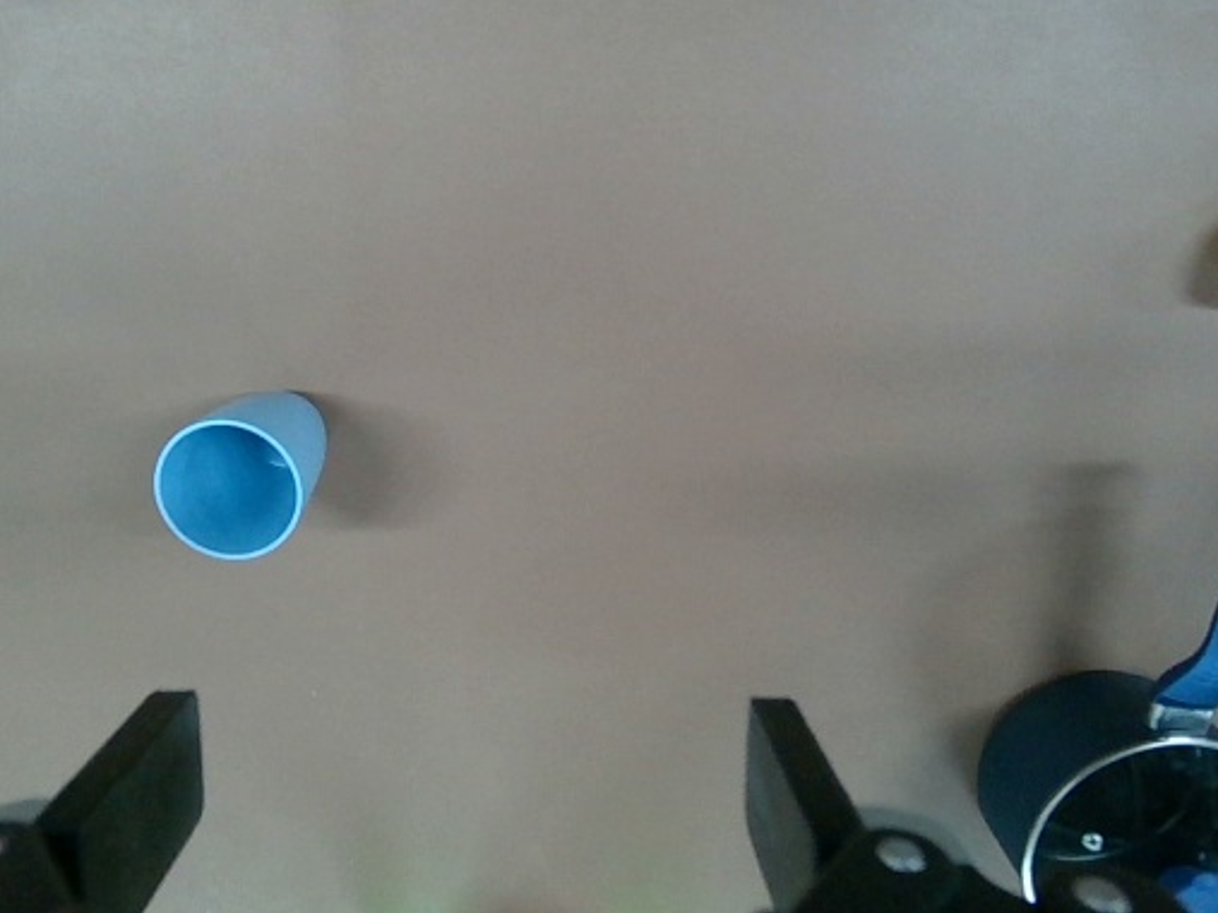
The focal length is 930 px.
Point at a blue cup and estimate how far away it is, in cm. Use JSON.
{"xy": [236, 479], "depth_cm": 55.3}
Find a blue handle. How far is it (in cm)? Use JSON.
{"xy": [1197, 683], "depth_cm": 53.0}
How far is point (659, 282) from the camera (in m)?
0.560
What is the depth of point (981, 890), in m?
0.105
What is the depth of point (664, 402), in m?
0.579
